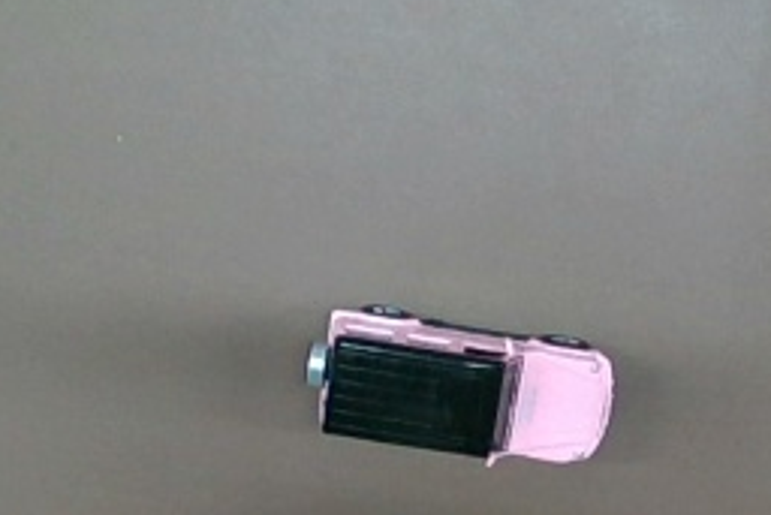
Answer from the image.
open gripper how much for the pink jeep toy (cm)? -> Something like 5.0 centimeters.
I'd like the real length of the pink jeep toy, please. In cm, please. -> Probably 13.0 centimeters.
